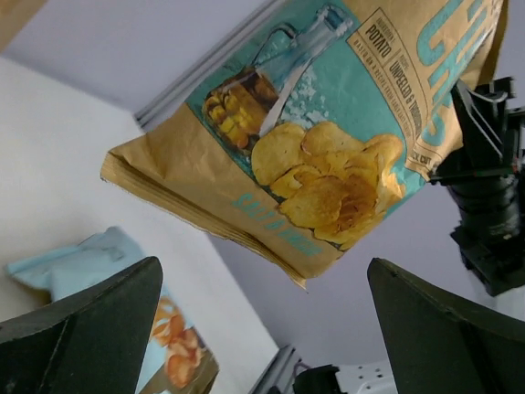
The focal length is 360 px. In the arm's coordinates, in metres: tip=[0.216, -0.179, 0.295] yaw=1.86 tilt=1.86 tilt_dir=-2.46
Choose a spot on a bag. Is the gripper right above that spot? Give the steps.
Bag: at (177, 375)
Spot straight below the gripper: below the picture
Offset right in the picture ≈ 0.121 m
Offset up in the picture ≈ 0.172 m
Picture right, in the arm's axes = (cos(yaw), sin(yaw)) = (cos(1.86), sin(1.86)) = (-0.285, 0.958)
Picture up, in the arm's axes = (-sin(yaw), cos(yaw)) = (-0.958, -0.285)
Move = offset right × picture right + offset up × picture up = 0.121 × (-0.285, 0.958) + 0.172 × (-0.958, -0.285) = (-0.199, 0.067) m
Goal = tip + move = (0.216, -0.179) + (-0.199, 0.067) = (0.017, -0.112) m
Length of the move = √((-0.199)² + 0.067²) = 0.210 m
Lined up (within 0.02 m)? 0.210 ≥ 0.02, so no
